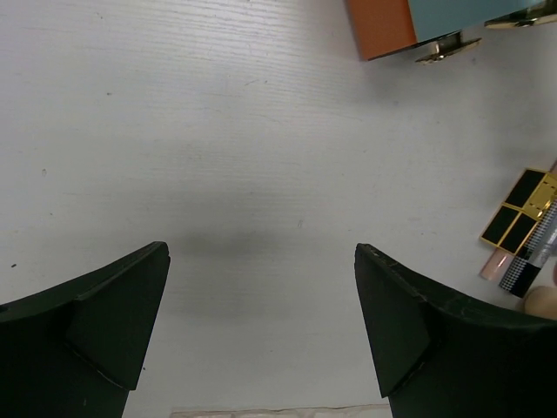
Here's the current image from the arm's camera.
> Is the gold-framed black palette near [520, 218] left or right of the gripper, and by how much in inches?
8.6 right
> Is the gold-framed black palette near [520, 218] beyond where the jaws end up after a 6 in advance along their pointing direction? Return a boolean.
False
